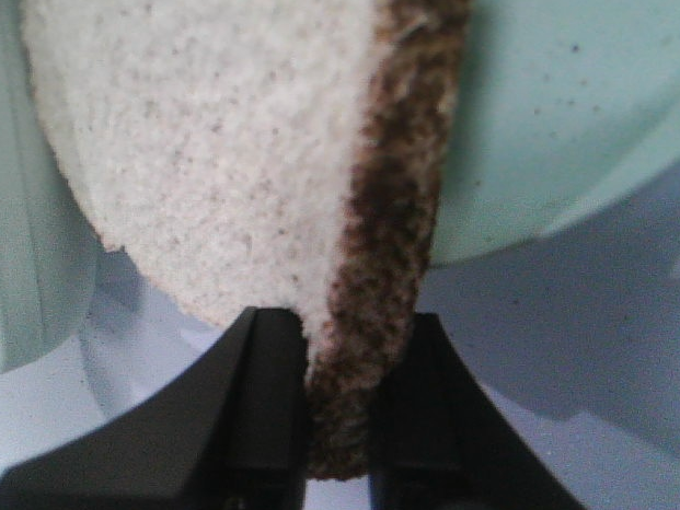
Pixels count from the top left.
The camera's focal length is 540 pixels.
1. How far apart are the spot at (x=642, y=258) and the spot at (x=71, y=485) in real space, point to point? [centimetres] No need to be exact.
10
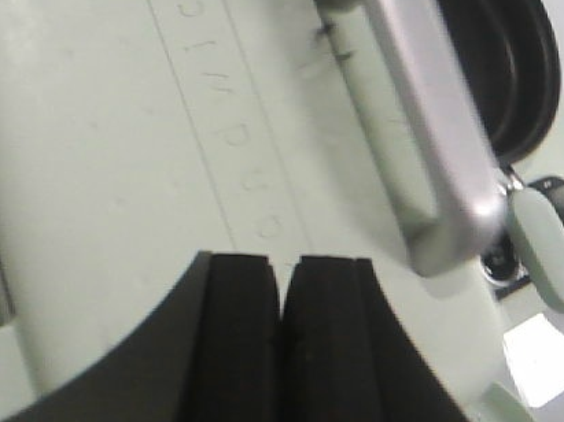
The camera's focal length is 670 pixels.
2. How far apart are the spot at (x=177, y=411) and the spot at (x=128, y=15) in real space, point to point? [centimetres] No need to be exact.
18
